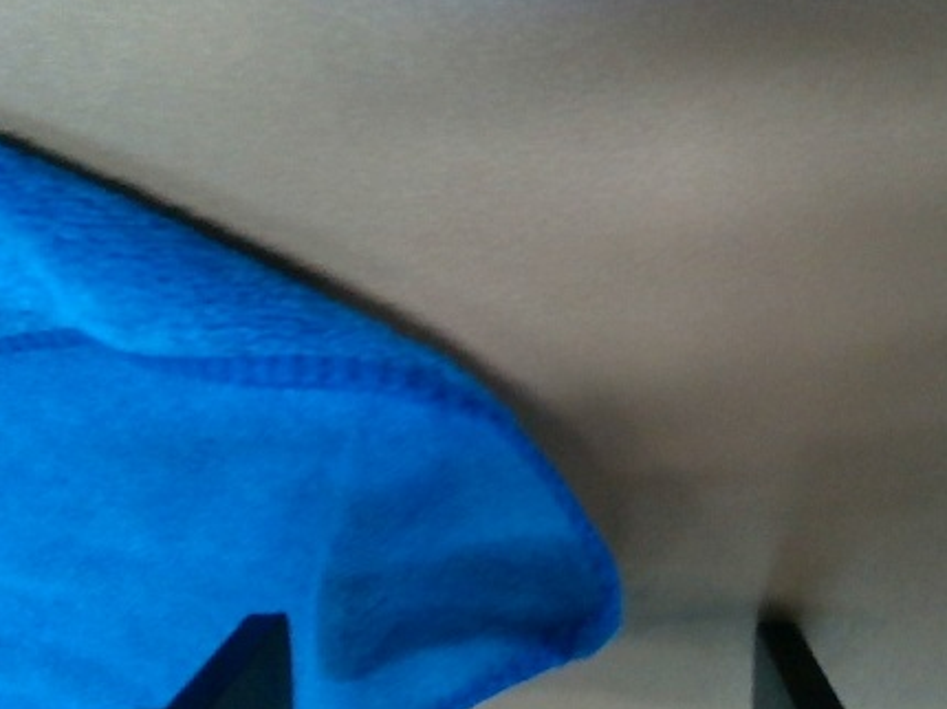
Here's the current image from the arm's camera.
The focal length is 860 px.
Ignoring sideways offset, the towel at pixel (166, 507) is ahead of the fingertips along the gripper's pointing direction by 8 mm.
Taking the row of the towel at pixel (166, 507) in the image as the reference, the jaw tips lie below it.
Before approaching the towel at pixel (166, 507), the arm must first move 73 mm to the left and 24 mm up.
